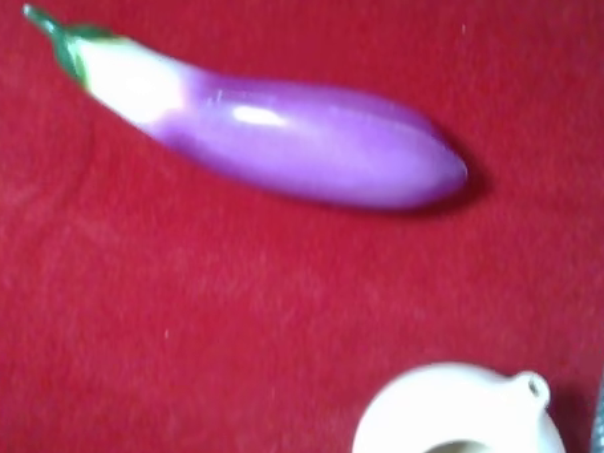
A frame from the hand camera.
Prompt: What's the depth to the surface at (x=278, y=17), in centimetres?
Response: 36.8 centimetres.

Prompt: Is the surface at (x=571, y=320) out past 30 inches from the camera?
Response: Nope.

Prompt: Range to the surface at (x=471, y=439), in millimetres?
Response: 325 millimetres.

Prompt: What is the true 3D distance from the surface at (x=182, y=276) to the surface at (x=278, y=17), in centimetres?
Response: 13.0 centimetres.

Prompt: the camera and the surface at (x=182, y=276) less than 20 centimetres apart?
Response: Nope.

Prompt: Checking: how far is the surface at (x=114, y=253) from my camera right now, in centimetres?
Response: 39.0 centimetres.

